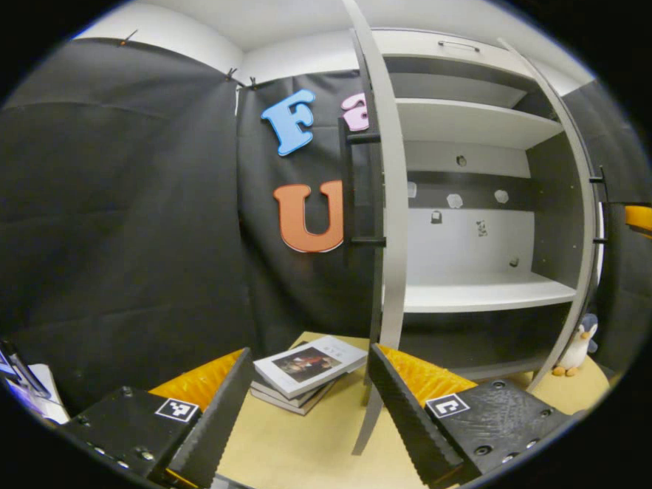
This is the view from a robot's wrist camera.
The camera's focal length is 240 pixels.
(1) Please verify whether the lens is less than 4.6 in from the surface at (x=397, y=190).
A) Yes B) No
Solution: B)
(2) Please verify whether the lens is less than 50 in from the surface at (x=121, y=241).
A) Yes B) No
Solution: A)
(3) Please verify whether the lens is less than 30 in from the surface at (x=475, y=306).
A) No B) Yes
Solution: B)
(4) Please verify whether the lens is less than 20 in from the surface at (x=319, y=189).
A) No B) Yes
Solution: A)
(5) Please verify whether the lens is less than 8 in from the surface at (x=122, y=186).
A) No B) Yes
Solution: A)
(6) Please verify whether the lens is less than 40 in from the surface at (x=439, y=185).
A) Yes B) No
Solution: A)
